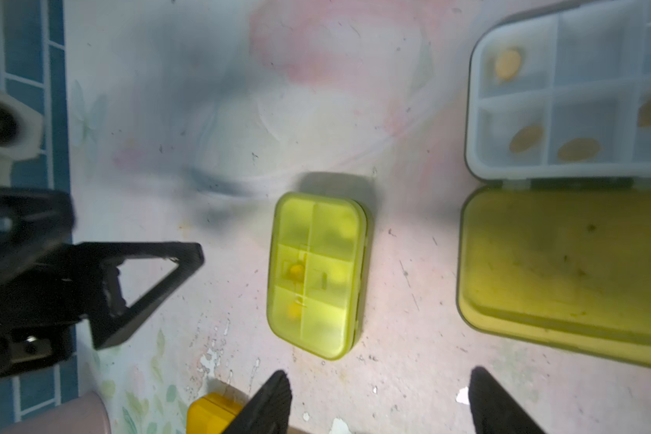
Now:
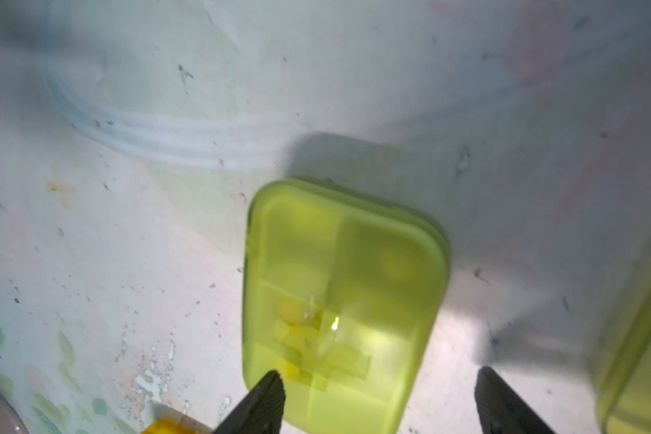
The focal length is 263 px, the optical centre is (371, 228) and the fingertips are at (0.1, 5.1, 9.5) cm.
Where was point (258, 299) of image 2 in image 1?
[278, 257]
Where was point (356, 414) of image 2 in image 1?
[327, 325]
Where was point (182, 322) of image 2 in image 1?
[236, 302]
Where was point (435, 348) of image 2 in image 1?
[374, 284]
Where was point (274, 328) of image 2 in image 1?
[283, 269]
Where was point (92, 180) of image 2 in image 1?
[201, 218]
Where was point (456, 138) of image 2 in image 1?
[369, 163]
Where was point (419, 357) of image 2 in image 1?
[358, 279]
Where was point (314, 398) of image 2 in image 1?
[303, 316]
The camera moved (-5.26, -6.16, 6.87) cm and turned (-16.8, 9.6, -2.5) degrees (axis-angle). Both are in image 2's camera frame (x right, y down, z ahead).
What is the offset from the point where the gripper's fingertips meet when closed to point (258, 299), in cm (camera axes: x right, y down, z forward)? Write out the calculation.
Match in image 1: (278, 257)
Lens distortion: small
Without the rotation = (278, 257) rotated by (16.8, -9.6, 2.5) degrees = (223, 173)
Shift in y = 173 - 299 = -126 px
Pixels from centre = 173 - 228 = -55 px
Depth = (focal length × move down - pixels from centre × move ahead) / shift = (263 × (-6.16) - (-55) × 6.87) / (-126) = (-1620.08 - (-377.85)) / (-126) = -1242.23 / (-126) = 9.9 cm
Right of the camera ≈ -4.3 cm
Down from the camera ≈ 2.5 cm
Offset = (right, down, depth) - fingertips = (-4.3, 2.5, 9.9) - (0.1, 5.1, 9.5) = (-4.4, -2.6, 0.4) cm
Is that point where the fingertips would close? no
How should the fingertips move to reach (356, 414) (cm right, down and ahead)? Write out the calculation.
Match in image 1: (327, 325)
Lens distortion: small
Without the rotation = (327, 325) rotated by (16.8, -9.6, 2.5) degrees = (281, 243)
Shift in y = 243 - 414 = -171 px
Pixels from centre = 243 - 228 = 15 px
Depth = (focal length × move down - pixels from centre × move ahead) / shift = (263 × (-6.16) - 15 × 6.87) / (-171) = (-1620.08 - 103.05) / (-171) = -1723.13 / (-171) = 10.1 cm
Right of the camera ≈ -0.6 cm
Down from the camera ≈ 6.7 cm
Offset = (right, down, depth) - fingertips = (-0.6, 6.7, 10.1) - (0.1, 5.1, 9.5) = (-0.7, 1.6, 0.6) cm
Is that point where the fingertips would close? maybe
